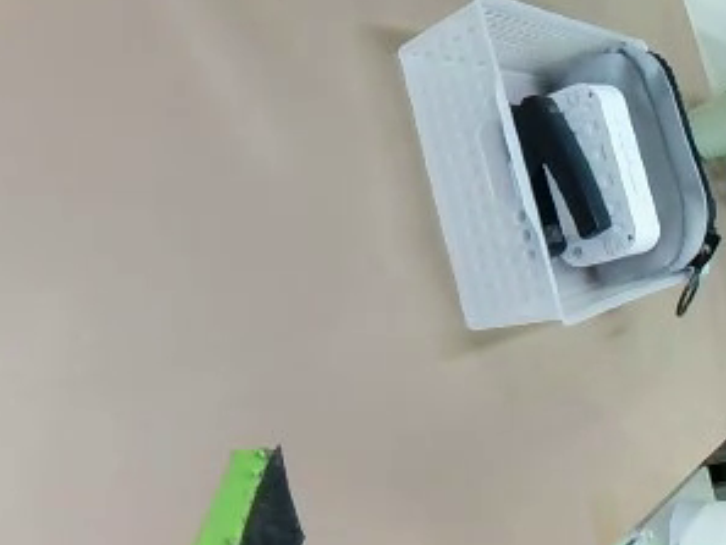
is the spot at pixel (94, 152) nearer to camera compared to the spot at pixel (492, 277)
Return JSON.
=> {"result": true}
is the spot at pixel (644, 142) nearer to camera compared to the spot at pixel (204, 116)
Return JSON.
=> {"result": false}
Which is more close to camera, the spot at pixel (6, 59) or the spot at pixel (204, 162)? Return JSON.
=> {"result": "spot at pixel (6, 59)"}
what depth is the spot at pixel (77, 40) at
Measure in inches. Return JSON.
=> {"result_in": 15.1}
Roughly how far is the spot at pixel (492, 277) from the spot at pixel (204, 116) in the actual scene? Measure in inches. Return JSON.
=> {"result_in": 8.2}
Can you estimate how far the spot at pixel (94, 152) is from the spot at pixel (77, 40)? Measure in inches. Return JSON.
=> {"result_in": 2.1}
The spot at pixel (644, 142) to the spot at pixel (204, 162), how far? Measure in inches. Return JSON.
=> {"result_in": 15.7}
